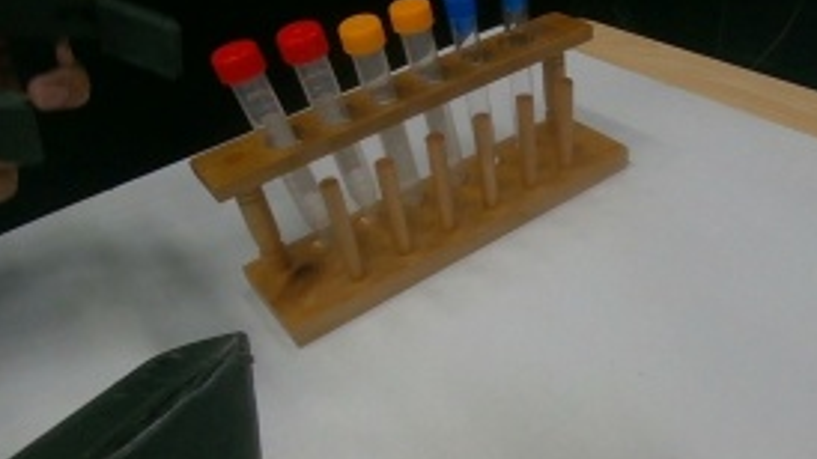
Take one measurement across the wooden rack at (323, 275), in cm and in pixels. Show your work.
Physical span ≈ 20.6 cm
Opposite edges: (259, 246), (572, 86)
Apparent span = sqrt((572 - 259)^2 + (246 - 86)^2) = 352 px
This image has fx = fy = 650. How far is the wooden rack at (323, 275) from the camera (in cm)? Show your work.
Depth = focal length * physical span / apparent span = 650 * 20.6 / 352 = 38.0 cm
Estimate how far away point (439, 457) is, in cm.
28.0
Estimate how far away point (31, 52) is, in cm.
29.6
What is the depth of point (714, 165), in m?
0.42
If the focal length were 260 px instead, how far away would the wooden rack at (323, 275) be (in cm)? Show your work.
Depth = focal length * physical span / apparent span = 260 * 20.6 / 352 = 15.2 cm
